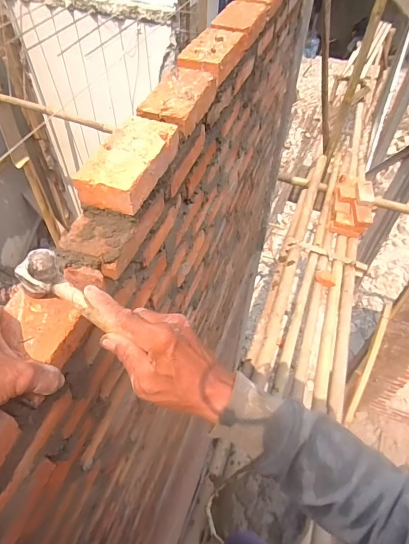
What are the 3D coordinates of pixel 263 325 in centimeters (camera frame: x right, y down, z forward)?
(25.1, 22.8, 164.4)

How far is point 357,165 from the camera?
2.174m

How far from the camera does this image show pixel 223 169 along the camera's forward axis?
0.841 meters

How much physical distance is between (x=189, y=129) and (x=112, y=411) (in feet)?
1.444

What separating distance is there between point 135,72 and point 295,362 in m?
2.136

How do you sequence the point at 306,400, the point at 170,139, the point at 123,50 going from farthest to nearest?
the point at 123,50 → the point at 306,400 → the point at 170,139

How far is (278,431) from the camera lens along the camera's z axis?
35.4cm

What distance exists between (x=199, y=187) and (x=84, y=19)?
7.617 ft

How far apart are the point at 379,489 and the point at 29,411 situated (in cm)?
33.0

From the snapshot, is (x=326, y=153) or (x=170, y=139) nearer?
(x=170, y=139)

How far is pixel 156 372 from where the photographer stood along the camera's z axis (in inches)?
13.72

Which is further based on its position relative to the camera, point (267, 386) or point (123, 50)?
point (123, 50)

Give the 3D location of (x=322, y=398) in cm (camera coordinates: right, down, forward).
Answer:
(45.0, 48.1, 146.2)

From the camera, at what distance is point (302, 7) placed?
3.834 ft

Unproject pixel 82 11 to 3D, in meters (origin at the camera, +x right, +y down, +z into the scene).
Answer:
(-0.750, -1.601, 2.361)

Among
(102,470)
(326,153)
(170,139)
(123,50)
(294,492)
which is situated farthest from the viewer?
(123,50)

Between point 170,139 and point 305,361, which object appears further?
point 305,361

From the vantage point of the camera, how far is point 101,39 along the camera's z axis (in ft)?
8.066

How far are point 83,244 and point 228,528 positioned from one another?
1.033 meters

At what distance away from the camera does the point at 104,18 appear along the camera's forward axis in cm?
236.0

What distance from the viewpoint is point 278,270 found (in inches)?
73.20

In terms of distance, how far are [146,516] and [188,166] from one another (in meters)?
0.982

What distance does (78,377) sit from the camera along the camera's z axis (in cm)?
44.4
